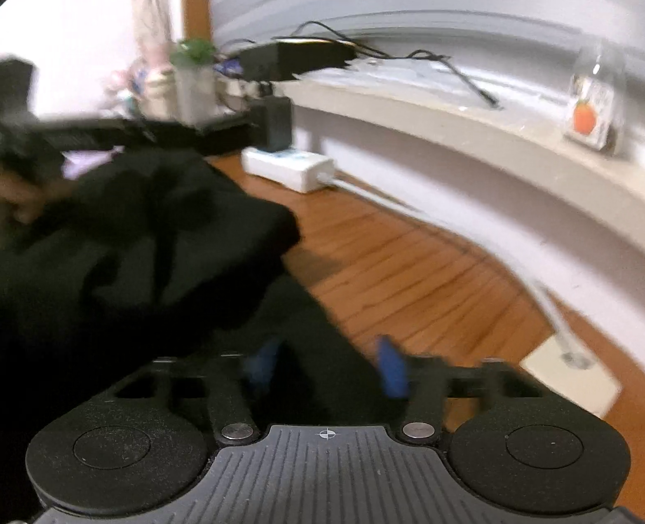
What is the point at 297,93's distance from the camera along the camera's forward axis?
0.331 meters

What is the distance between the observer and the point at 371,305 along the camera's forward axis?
210 mm

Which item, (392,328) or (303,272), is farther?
(303,272)

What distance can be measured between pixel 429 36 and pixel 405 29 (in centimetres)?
3.6

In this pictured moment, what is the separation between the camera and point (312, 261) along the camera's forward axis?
0.837 feet

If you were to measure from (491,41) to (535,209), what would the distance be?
171 millimetres

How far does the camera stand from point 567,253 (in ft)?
0.574

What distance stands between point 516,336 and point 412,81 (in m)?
0.280

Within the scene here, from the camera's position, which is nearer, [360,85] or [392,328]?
[392,328]

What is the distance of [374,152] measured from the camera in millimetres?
322

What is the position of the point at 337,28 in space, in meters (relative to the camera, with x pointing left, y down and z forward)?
(-0.019, -0.346, 0.360)

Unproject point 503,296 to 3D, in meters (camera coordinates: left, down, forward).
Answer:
(-0.133, 0.025, 0.198)

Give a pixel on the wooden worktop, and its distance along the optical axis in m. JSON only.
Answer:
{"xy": [405, 272], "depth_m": 0.232}

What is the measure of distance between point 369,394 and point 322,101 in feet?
0.929

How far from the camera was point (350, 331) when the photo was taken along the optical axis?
19.3 centimetres

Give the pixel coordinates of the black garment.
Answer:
(149,248)

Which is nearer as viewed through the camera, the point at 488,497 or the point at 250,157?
the point at 488,497

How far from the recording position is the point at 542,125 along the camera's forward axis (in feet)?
0.592

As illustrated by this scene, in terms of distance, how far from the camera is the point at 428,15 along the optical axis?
24.2 centimetres
